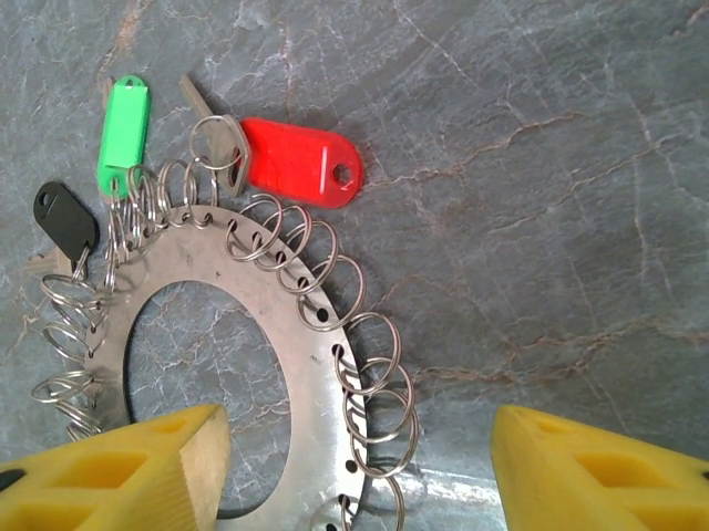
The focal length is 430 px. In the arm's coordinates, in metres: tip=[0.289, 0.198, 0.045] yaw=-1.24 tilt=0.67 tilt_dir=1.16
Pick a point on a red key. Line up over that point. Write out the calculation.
Red key: pixel (300, 163)
Where the gripper would land: (415, 387)
Gap right in the image ≈ -0.032 m
Gap up in the image ≈ 0.063 m
Image right, in the arm's axes = (cos(yaw), sin(yaw)) = (cos(-1.24), sin(-1.24)) = (0.325, -0.946)
Image up, in the arm's axes = (-sin(yaw), cos(yaw)) = (0.946, 0.325)
Move = gap right × image right + gap up × image up = -0.032 × (0.325, -0.946) + 0.063 × (0.946, 0.325) = (0.049, 0.051) m
New position = tip + move = (0.289, 0.198) + (0.049, 0.051) = (0.338, 0.249) m
Length of the move = √(0.049² + 0.051²) = 0.071 m
Lined up before the move (within 0.02 m)? 0.071 ≥ 0.02, so no
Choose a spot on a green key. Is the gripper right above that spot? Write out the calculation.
Green key: pixel (123, 121)
Where the gripper would land: (415, 387)
Gap right in the image ≈ -0.121 m
Gap up in the image ≈ 0.089 m
Image right, in the arm's axes = (cos(yaw), sin(yaw)) = (cos(-1.24), sin(-1.24)) = (0.325, -0.946)
Image up, in the arm's axes = (-sin(yaw), cos(yaw)) = (0.946, 0.325)
Move = gap right × image right + gap up × image up = -0.121 × (0.325, -0.946) + 0.089 × (0.946, 0.325) = (0.045, 0.143) m
New position = tip + move = (0.289, 0.198) + (0.045, 0.143) = (0.334, 0.341) m
Length of the move = √(0.045² + 0.143²) = 0.150 m
Lined up (within 0.02 m)? 0.150 ≥ 0.02, so no
